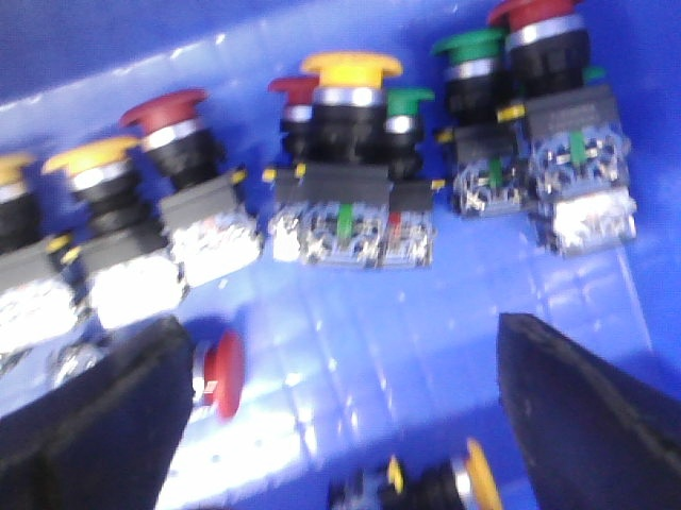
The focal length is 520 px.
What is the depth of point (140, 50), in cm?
24.1
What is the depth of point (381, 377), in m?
0.264
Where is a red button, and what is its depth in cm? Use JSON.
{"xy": [171, 108], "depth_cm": 21.3}
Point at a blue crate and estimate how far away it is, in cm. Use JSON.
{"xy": [372, 363], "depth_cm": 26.4}
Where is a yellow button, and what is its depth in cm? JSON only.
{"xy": [338, 68], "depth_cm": 19.3}
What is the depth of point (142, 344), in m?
0.093
